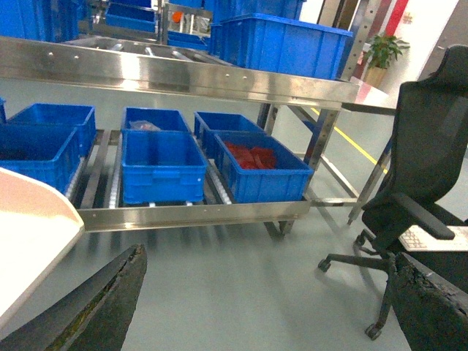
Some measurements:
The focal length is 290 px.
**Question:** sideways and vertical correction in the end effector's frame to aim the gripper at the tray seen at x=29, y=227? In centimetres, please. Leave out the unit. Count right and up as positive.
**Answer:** -17.5, -7.6

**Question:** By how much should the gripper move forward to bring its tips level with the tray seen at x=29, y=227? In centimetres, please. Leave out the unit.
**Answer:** 10.1

